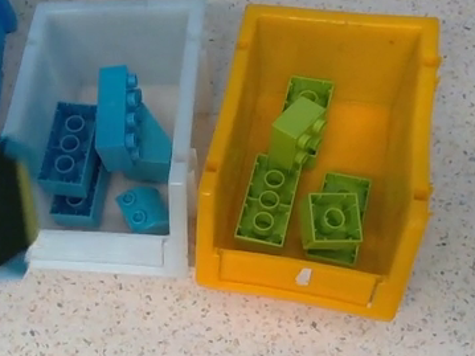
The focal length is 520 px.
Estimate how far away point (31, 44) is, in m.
0.352
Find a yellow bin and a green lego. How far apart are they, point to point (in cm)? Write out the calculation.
Yellow bin: pixel (380, 61), depth: about 34.0 cm
Green lego: pixel (269, 201), depth: about 35.2 cm
Difference across the image: about 11.7 cm
Depth difference = 35.2 - 34.0 = 1.2 cm
Total distance = sqrt(difference across the image^2 + depth difference^2) = sqrt(11.7^2 + 1.2^2) = 11.8 cm
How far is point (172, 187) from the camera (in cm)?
29.8
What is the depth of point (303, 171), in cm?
36.5
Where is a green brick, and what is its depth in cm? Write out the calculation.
Location: (331, 217)
Opposite edges: (301, 221), (360, 221)
Size in the image = 360 - 301 = 59 px
Physical size: about 3.7 cm
Distance = focal length * physical size / size in the image = 520 * 3.7 / 59 = 32.6 cm
